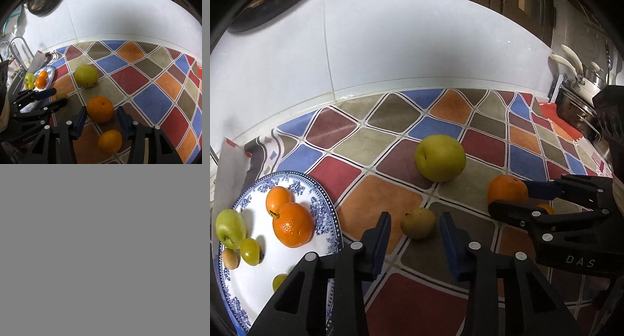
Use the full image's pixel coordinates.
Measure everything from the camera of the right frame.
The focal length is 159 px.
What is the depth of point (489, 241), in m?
0.124
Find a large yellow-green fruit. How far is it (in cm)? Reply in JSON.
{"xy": [440, 157], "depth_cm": 14.1}
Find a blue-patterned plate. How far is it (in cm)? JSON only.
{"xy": [326, 207], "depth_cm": 13.0}
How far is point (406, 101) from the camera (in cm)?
24.3
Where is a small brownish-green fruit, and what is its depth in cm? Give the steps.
Position in the image: (418, 223)
Opposite edges: (404, 215), (433, 231)
Size in the image = sqrt((433 - 404)**2 + (231 - 215)**2) = 33 px
Physical size ~ 2.6 cm
Distance = focal length * physical size / size in the image = 159 * 2.6 / 33 = 12.5 cm
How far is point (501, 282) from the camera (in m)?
0.098
